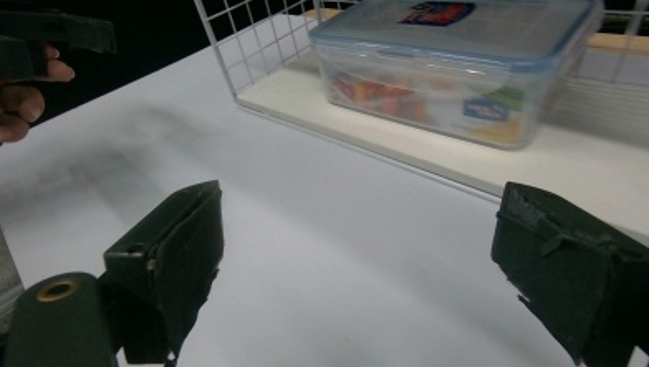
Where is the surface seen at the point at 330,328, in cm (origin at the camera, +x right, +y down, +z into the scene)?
(0.3, 7.8, 19.2)

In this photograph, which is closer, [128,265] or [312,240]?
[128,265]

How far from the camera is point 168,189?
31.2cm

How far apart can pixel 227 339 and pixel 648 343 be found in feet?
0.598

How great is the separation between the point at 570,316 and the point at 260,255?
0.191m

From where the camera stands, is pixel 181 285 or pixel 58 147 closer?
pixel 181 285

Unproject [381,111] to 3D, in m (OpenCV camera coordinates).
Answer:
(0.048, -0.061, 0.305)

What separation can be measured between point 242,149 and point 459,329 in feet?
0.788

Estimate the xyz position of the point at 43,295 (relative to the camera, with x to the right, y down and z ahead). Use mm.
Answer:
(-48, 19, 61)

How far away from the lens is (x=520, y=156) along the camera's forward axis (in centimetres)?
24.8

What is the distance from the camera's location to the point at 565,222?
0.242 feet

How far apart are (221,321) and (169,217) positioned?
15.2cm

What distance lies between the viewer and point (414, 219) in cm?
23.9

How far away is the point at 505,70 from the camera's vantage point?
8.35 inches

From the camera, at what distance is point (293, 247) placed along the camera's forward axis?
0.238m

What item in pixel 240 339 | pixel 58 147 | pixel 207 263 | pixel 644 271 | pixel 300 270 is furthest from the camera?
pixel 58 147

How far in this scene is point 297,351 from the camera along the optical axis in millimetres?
185

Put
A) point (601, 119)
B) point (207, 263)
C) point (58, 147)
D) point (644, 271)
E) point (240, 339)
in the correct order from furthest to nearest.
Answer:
point (58, 147) > point (601, 119) > point (240, 339) > point (207, 263) > point (644, 271)

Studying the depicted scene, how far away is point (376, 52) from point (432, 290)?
170mm

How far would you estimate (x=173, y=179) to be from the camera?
322 mm

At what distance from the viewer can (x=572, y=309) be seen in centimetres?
7.1

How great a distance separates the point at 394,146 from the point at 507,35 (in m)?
0.104
